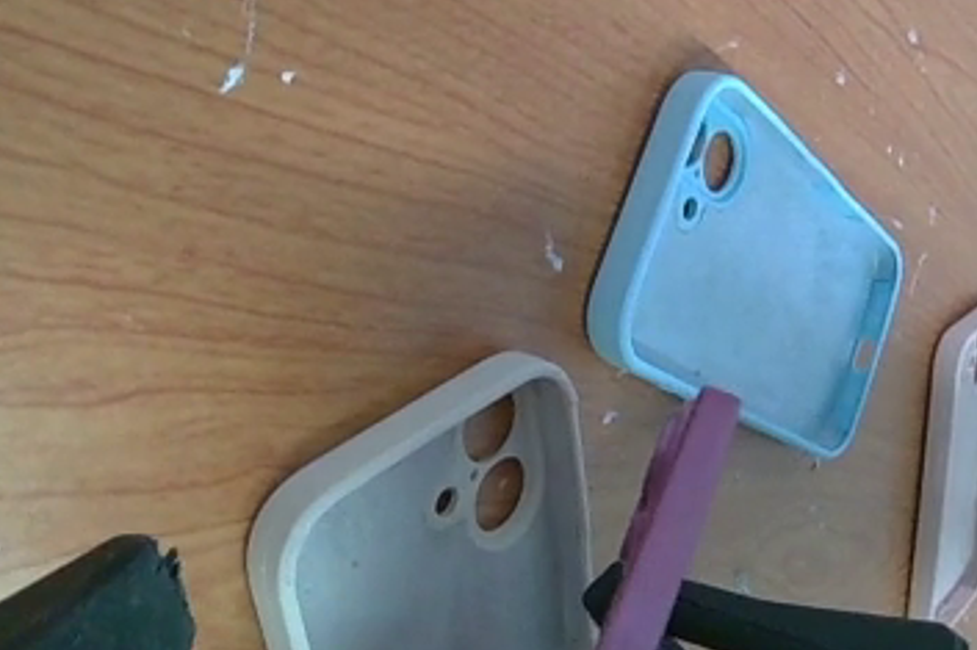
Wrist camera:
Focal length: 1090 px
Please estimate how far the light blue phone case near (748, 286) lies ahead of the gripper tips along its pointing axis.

Approx. 195 mm.

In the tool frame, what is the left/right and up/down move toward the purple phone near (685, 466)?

Right 8 mm, then down 50 mm.

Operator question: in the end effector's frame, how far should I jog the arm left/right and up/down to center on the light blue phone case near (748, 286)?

Right 31 mm, then down 76 mm.

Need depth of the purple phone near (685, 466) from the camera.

Approx. 191 mm.

